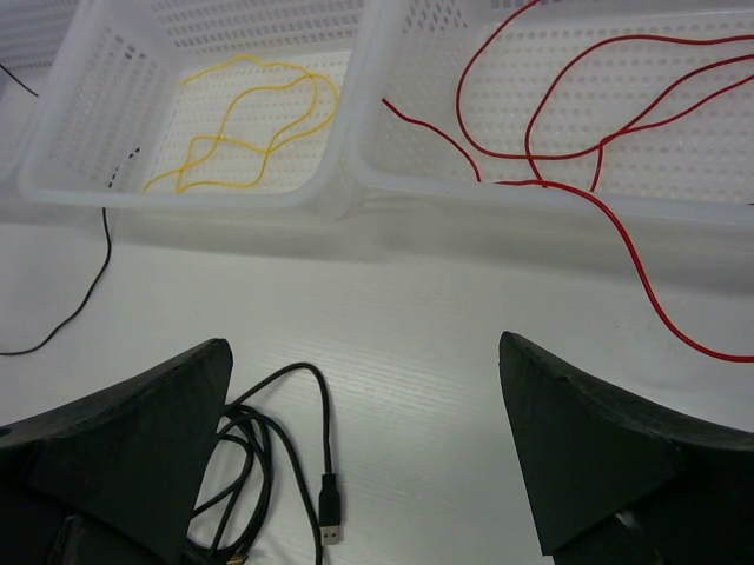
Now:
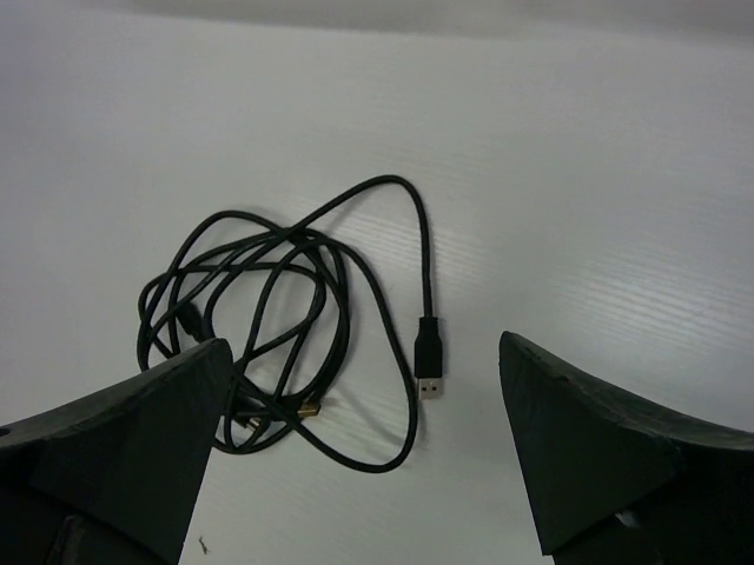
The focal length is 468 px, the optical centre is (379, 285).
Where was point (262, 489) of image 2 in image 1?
out of view
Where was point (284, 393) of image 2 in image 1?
[219, 547]
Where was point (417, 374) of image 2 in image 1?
[321, 523]
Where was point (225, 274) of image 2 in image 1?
hidden
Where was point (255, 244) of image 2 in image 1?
hidden
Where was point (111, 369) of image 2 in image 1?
hidden
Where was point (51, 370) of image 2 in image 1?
hidden
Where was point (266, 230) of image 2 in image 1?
hidden
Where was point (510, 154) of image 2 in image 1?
[384, 345]
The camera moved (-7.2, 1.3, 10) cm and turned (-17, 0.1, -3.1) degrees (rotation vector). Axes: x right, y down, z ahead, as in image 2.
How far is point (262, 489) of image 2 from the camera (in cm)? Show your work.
Same point in image 1: out of view, so can't triangulate
Depth by eye ≈ 31.1 cm
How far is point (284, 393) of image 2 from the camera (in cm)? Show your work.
Same point in image 1: (219, 547)
Lens distortion: small
Without the rotation = (219, 547) rotated by (17, -0.1, 3.1) degrees = (226, 379)
Shift in x = 226 - 284 = -58 px
Pixels from centre = 226 - 379 = -153 px
Depth = (focal length · move right - pixels from centre · move ahead) / shift = (468 · (-7.2) - (-153) · 10) / (-58) = (-3369.6 - (-1530)) / (-58) = -1839.6 / (-58) = 31.7 cm
